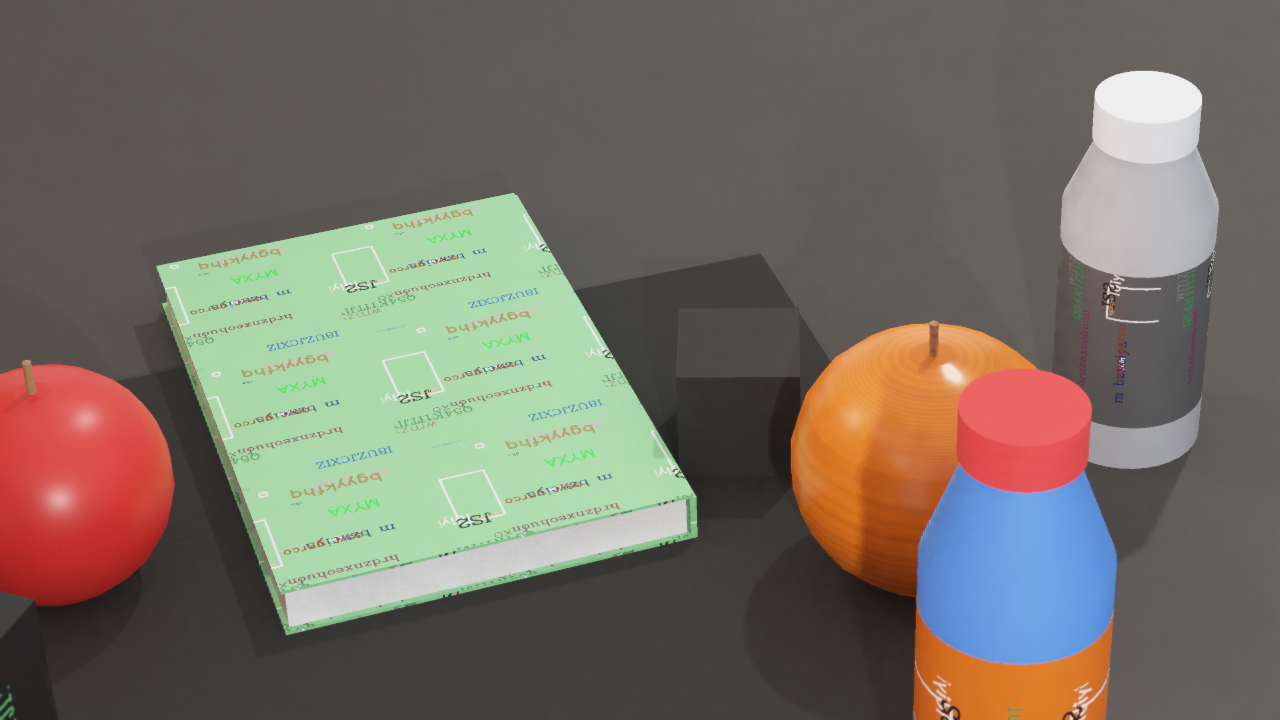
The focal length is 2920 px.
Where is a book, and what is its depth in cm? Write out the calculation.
Location: (417, 412)
Edge pixels: (217, 451), (612, 357)
Apparent size = sqrt((612 - 217)^2 + (451 - 357)^2) = 406 px
Actual size: about 12.4 cm
Distance = focal length * actual size / apparent size = 2920 * 12.4 / 406 = 89.2 cm
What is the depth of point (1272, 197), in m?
0.995
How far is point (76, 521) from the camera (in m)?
0.796
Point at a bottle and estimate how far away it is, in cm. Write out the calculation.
Location: (1016, 562)
Edge pixels: (919, 543), (1114, 548)
Apparent size = sqrt((1114 - 919)^2 + (548 - 543)^2) = 195 px
Actual size: about 4.5 cm
Distance = focal length * actual size / apparent size = 2920 * 4.5 / 195 = 67.4 cm
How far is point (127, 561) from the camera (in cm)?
81.4
